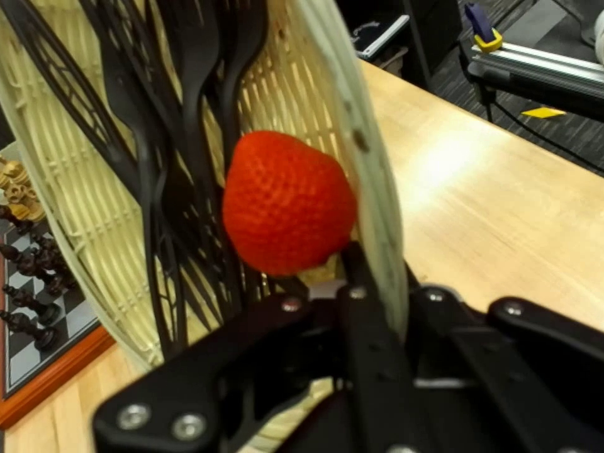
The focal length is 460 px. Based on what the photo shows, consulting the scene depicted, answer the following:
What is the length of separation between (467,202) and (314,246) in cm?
30.4

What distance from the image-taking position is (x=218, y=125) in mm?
187

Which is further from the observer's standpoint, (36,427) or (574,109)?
(574,109)

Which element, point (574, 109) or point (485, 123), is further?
point (574, 109)

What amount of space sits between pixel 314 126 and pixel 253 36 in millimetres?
40

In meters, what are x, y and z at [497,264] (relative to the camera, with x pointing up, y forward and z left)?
(-0.030, 0.372, -0.155)

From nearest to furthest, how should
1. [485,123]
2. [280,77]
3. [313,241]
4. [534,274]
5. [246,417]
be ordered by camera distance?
1. [246,417]
2. [313,241]
3. [280,77]
4. [534,274]
5. [485,123]

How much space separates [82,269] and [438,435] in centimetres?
18.4

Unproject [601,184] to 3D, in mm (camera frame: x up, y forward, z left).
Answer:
(33, 373, -236)

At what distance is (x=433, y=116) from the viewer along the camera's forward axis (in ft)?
1.633

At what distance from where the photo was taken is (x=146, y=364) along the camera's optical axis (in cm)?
20.9

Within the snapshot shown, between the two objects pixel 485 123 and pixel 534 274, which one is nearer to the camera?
pixel 534 274

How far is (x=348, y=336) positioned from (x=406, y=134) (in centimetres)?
43.3

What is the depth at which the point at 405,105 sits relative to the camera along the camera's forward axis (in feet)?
1.739

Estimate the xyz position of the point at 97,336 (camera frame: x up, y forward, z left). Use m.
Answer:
(-0.120, 0.498, 0.224)

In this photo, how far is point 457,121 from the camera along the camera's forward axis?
476mm

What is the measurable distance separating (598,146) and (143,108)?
168.4 cm

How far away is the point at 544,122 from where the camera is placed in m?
1.651

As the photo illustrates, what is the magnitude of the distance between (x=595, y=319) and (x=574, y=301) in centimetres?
1.8

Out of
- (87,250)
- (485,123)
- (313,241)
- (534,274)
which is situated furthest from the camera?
(485,123)

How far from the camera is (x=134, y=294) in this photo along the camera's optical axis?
0.727 ft

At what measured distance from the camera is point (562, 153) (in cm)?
152.8

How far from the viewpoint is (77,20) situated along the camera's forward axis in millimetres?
197
